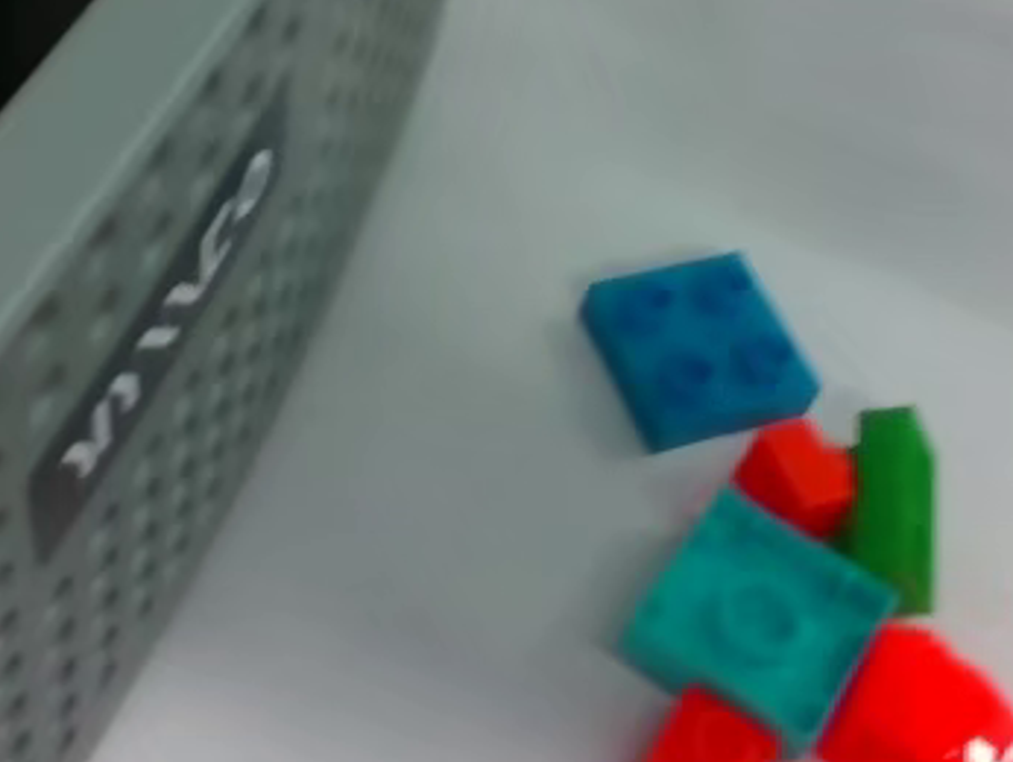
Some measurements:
I'm trying to figure out which is smaller in real life, the blue block at [701, 359] or the tiny red cube at [794, 470]. Which is it? tiny red cube
Which way, right or left, should the blue block at [701, 359] be shifted to be centred horizontally in the image? left
is the blue block at [701, 359] left or right of the black label in this picture? right
Camera-relative depth: does the blue block at [701, 359] move closer or farther to get to the black label? closer
To reach the green block at [885, 537], does the blue block at [701, 359] need to go left or right, judging by the image? right
Quick one: is the tiny red cube at [794, 470] closer to the lens than the black label, or farther? farther
